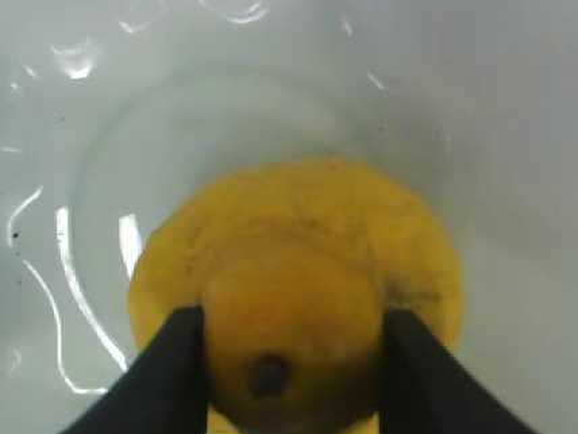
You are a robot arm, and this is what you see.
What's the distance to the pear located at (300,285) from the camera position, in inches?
~4.1 in.
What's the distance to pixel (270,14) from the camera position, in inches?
~7.1 in.
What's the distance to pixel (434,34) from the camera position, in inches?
~6.8 in.
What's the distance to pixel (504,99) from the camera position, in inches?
~6.6 in.
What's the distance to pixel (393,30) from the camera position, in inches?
~7.0 in.
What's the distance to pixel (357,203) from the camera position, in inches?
~5.0 in.
